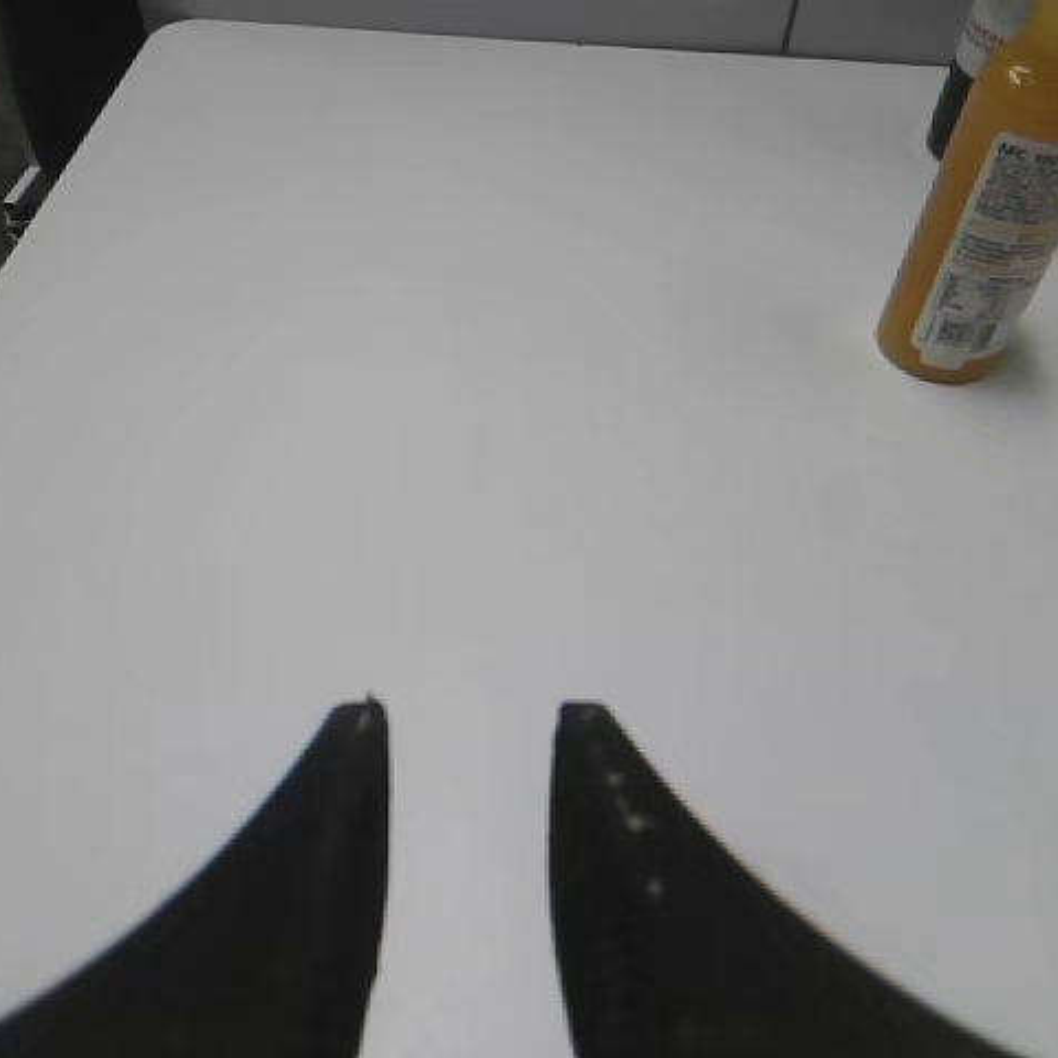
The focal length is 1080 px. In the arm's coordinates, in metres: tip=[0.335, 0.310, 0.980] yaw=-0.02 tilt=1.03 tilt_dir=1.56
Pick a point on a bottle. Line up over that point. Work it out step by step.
Bottle: at (1052, 98)
Where the gripper would land: below the picture
Gap right in the picture: about 0.205 m
Gap up in the picture: about 0.302 m
Picture right, in the arm's axes = (cos(yaw), sin(yaw)) = (cos(-0.02), sin(-0.02)) = (1.000, -0.020)
Picture up, in the arm's axes = (-sin(yaw), cos(yaw)) = (0.020, 1.000)
Move = gap right * picture right + gap up * picture up = 0.205 * (1.000, -0.020) + 0.302 * (0.020, 1.000) = (0.211, 0.298) m
Target = tip + move = (0.335, 0.310) + (0.211, 0.298) = (0.546, 0.608) m
Length of the move = sqrt(0.211^2 + 0.298^2) = 0.365 m
Lined up before moving (within 0.02 m)? 0.365 >= 0.02, so no
